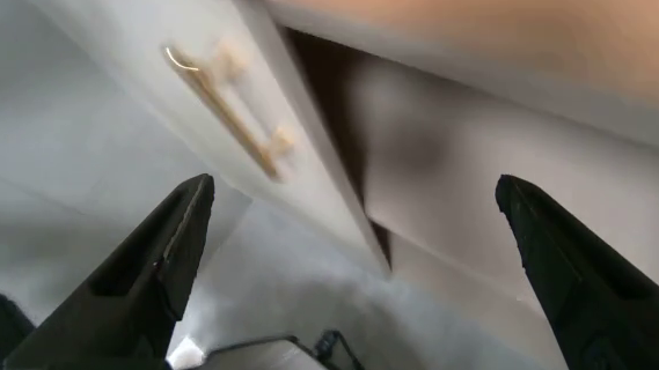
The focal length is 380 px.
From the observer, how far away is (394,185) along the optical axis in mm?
482

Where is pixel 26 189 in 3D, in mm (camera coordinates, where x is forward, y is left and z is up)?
(553, 443, -6)

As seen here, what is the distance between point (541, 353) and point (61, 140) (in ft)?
2.593

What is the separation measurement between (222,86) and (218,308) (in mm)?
785

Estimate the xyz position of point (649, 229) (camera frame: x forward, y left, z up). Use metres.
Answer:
(0.384, -0.326, -0.046)

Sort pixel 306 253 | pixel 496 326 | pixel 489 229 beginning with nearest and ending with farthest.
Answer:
1. pixel 489 229
2. pixel 496 326
3. pixel 306 253

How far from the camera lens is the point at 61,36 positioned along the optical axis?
1.604 feet

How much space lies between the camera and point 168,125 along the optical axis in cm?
67.4

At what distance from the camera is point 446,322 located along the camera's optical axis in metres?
0.778

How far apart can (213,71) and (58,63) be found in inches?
15.59

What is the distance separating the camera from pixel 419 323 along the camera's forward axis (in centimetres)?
79.1

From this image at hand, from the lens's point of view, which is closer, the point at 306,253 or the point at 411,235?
the point at 411,235

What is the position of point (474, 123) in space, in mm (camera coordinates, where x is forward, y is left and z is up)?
(486, -185, 79)

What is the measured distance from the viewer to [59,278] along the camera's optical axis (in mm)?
666

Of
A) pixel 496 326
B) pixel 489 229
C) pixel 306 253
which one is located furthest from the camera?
pixel 306 253

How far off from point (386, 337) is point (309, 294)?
7.71 inches

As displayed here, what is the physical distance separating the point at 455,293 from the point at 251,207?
1.850ft

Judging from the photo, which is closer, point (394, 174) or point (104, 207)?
point (394, 174)

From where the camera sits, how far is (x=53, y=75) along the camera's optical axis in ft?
1.661

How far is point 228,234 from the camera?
3.210 ft

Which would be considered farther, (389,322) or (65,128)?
(389,322)

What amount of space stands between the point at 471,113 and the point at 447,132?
4.0 centimetres

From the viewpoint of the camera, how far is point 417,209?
46.0 cm
